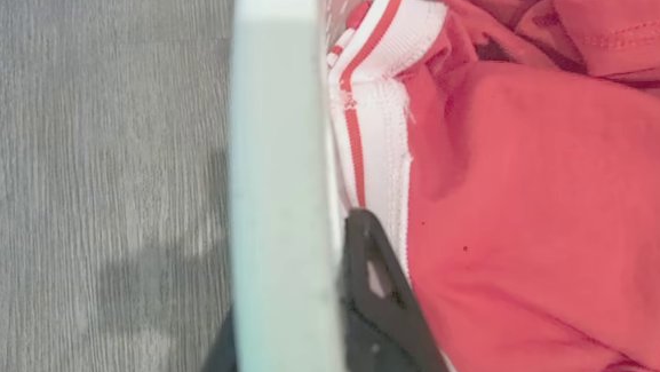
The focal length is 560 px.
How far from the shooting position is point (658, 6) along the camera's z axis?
0.157m

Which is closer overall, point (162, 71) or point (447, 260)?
point (447, 260)

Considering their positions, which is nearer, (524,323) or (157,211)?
(524,323)

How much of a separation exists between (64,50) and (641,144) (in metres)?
0.355

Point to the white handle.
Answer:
(283, 103)

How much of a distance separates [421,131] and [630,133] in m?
0.062

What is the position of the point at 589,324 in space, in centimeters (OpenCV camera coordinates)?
(7.7, 4.1, 16.6)

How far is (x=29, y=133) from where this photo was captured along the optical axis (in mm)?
373

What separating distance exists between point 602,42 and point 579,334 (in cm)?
8.9

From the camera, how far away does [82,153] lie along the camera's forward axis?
375 mm

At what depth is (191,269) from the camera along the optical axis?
378 millimetres

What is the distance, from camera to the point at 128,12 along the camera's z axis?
383 mm

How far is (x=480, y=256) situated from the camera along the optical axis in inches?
6.45

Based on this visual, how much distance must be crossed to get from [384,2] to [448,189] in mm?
56

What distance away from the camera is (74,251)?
37.1 cm

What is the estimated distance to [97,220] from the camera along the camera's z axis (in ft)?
1.224

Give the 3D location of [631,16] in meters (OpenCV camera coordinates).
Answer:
(0.088, -0.049, 0.158)
